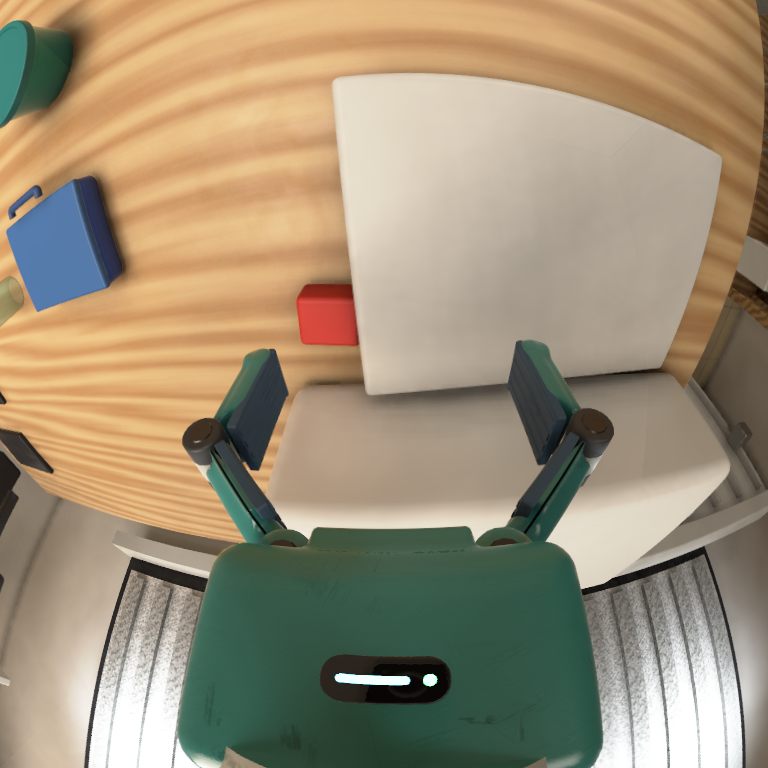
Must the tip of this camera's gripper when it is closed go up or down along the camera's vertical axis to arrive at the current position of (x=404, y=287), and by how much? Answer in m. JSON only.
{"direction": "up", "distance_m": 0.053}

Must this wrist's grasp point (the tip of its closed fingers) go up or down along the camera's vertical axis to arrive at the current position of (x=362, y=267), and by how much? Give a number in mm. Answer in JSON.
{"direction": "up", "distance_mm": 62}

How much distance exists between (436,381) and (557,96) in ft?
0.71

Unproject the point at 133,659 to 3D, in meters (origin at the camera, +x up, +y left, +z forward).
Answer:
(-0.750, 0.682, 0.504)

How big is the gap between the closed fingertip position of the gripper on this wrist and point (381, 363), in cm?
10.3

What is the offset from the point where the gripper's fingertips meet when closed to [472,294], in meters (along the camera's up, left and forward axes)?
(0.051, -0.052, 0.071)

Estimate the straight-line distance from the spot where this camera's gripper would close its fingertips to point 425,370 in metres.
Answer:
0.11

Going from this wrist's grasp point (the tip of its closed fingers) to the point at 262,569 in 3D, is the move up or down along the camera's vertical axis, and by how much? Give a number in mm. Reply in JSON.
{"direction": "down", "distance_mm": 40}

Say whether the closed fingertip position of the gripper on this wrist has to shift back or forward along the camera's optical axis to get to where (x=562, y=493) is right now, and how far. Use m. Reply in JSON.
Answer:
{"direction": "back", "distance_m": 0.058}

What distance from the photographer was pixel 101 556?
2.613ft

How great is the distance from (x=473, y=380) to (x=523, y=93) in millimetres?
204

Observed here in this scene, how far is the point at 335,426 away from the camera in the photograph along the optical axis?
254 mm

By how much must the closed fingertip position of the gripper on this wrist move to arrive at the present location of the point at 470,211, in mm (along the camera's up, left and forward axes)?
(92, -45, 35)

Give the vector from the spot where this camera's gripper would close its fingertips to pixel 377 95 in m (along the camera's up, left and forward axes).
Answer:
(0.140, 0.008, -0.010)

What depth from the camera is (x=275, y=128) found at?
0.540 ft

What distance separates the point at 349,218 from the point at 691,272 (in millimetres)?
285

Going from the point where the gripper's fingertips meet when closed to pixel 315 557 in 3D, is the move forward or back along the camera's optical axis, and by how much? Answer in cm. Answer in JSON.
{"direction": "back", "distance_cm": 8.3}

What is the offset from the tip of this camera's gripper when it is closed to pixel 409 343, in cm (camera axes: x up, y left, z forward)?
(2.1, -1.3, 9.3)

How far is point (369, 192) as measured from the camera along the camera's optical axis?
0.533ft

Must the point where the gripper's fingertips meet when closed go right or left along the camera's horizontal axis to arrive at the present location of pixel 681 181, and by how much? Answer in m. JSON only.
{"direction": "right", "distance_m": 0.213}
